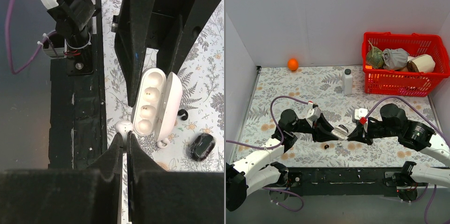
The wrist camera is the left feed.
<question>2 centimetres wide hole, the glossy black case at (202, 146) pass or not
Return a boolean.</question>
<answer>False</answer>
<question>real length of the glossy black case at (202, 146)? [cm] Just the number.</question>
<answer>6.7</answer>
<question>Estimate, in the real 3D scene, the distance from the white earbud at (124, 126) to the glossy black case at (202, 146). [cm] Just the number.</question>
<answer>29.1</answer>
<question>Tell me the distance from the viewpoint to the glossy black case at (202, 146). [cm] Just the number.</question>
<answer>38.3</answer>
